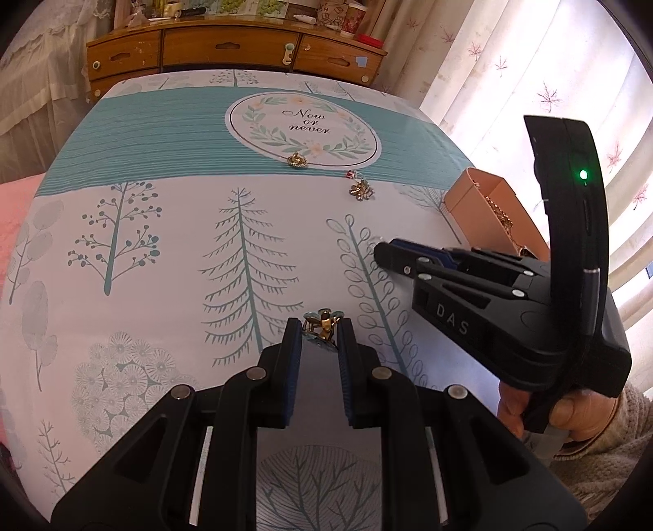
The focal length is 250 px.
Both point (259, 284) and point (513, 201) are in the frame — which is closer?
point (259, 284)

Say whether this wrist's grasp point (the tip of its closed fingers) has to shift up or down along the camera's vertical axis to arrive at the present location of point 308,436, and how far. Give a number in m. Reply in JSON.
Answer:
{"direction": "down", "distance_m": 0.064}

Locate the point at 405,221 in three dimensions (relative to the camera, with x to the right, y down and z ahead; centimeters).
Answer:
(8.3, -3.4, 23.1)

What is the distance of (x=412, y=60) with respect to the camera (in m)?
0.674

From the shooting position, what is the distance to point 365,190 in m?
0.231

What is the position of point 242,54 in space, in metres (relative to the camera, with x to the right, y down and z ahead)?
(-0.273, -0.716, 0.638)

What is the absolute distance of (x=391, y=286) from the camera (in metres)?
0.183

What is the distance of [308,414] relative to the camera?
0.119 metres

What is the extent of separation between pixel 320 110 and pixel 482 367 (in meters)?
0.369

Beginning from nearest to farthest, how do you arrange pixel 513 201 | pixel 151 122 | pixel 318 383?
pixel 318 383 → pixel 151 122 → pixel 513 201

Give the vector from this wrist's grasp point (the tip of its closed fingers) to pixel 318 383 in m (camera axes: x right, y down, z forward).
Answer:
(0.000, 0.038, 0.001)

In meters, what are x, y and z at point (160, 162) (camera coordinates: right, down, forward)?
(-0.149, -0.088, 0.187)

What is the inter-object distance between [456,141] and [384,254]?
2.020 ft

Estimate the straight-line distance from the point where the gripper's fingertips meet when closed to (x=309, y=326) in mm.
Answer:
19

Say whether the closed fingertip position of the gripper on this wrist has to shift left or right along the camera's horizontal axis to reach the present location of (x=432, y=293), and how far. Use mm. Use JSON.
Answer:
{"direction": "right", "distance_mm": 50}

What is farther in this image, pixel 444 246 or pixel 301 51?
pixel 301 51

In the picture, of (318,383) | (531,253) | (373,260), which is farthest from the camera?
(531,253)

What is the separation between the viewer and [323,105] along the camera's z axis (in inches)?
13.16

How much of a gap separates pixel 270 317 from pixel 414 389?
0.325 ft

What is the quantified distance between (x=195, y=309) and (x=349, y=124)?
308 mm

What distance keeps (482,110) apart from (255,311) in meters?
0.697

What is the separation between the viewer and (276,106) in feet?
0.969

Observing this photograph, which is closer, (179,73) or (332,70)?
(179,73)

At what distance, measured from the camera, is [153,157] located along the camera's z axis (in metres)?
0.189

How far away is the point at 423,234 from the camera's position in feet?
0.749

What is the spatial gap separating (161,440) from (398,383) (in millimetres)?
75

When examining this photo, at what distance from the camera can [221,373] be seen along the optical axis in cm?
11.9
